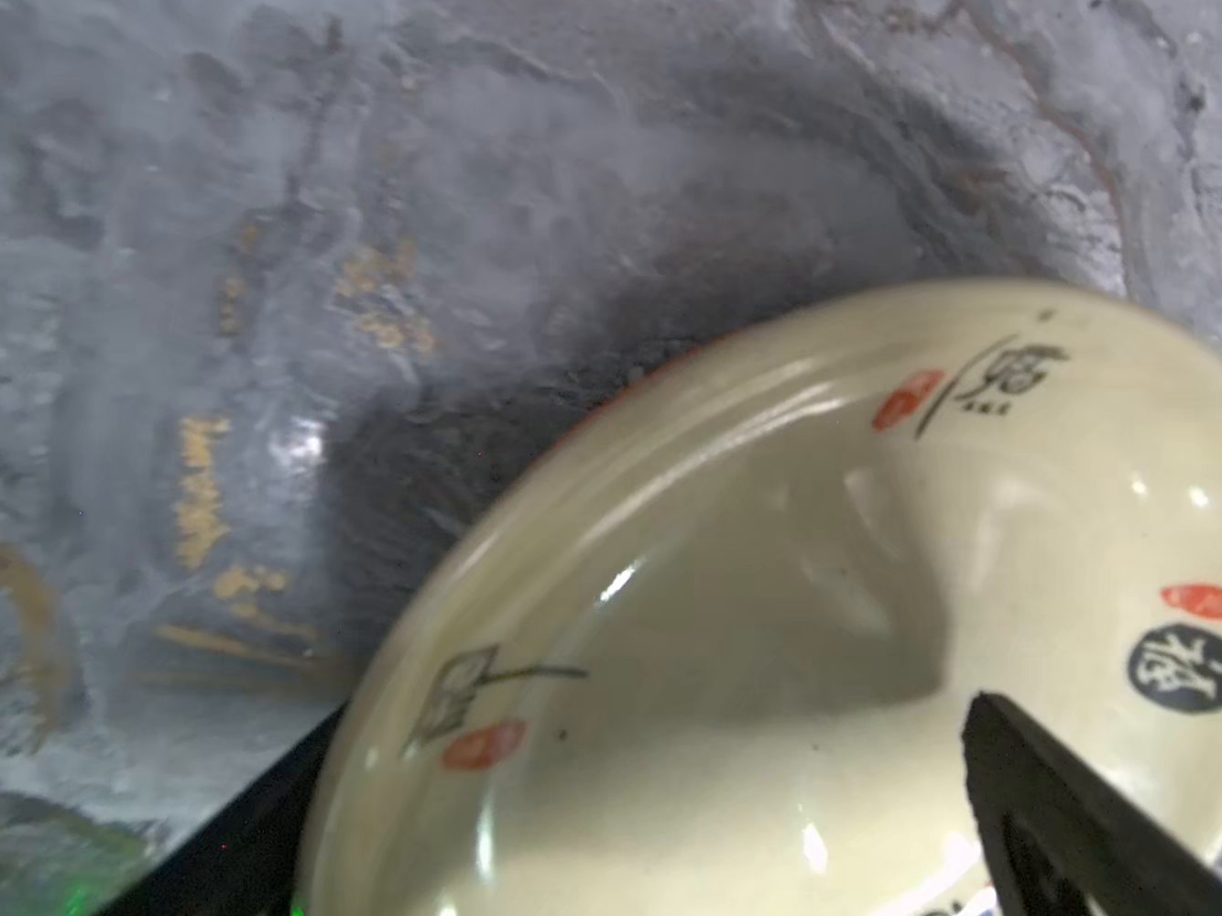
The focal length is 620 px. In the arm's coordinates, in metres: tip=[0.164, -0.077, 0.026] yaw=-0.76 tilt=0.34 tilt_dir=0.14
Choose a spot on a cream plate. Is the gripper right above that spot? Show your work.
Cream plate: pixel (961, 488)
Spot straight below the gripper: (648, 642)
Error right in the image ≈ 0.044 m
Error up in the image ≈ 0.035 m
Image right, in the arm's axes = (cos(yaw), sin(yaw)) = (cos(-0.76), sin(-0.76)) = (0.725, -0.689)
Image up, in the arm's axes = (-sin(yaw), cos(yaw)) = (0.689, 0.725)
Move = error right × image right + error up × image up = 0.044 × (0.725, -0.689) + 0.035 × (0.689, 0.725) = (0.056, -0.005) m
Target = tip + move = (0.164, -0.077) + (0.056, -0.005) = (0.220, -0.082) m
Distance to move = √(0.056² + (-0.005)²) = 0.056 m
Lined up (within 0.02 m)? 0.056 ≥ 0.02, so no
